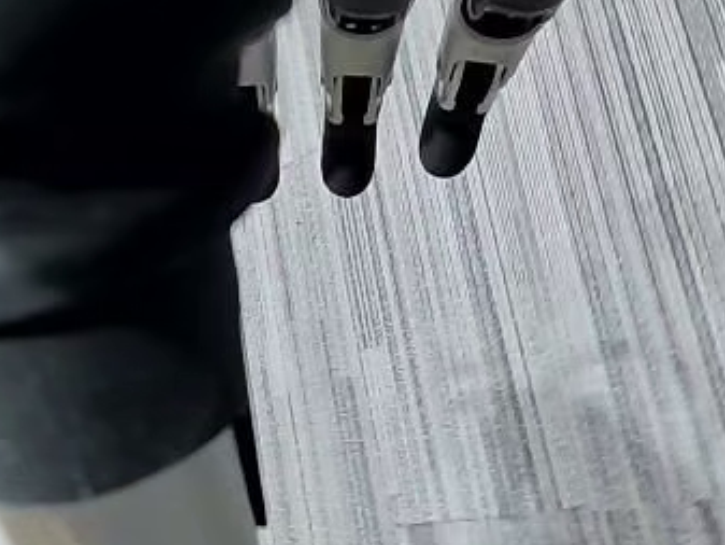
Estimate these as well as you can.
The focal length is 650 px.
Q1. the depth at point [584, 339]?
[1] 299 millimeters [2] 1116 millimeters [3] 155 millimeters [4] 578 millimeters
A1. 4

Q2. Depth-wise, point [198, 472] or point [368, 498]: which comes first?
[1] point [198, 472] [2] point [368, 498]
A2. 1

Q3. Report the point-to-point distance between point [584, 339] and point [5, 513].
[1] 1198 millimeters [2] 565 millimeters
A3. 2

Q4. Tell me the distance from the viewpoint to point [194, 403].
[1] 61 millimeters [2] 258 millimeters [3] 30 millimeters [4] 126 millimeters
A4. 1

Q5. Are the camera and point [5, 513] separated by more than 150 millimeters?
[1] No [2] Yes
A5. 1

